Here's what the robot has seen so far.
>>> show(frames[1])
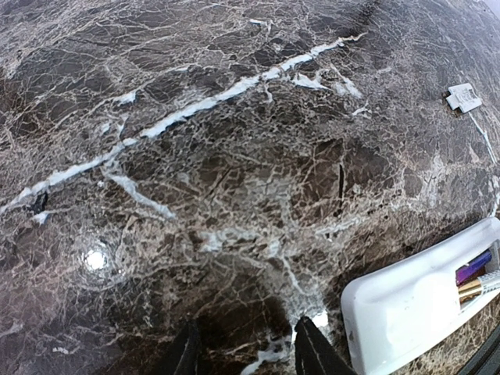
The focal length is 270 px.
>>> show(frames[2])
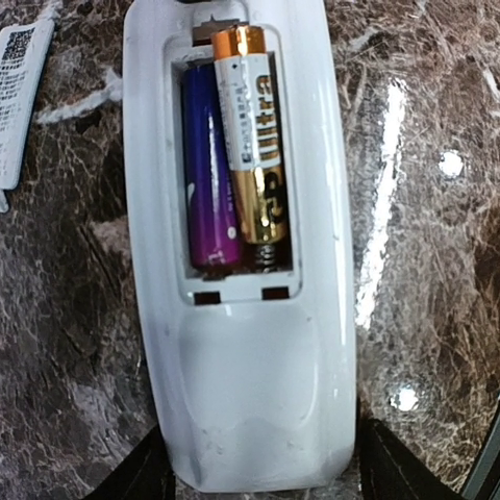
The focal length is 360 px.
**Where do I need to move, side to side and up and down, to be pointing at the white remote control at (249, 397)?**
left by 5 millimetres and up by 29 millimetres

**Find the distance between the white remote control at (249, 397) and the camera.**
72 millimetres

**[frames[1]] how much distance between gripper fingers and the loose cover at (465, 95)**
243 millimetres

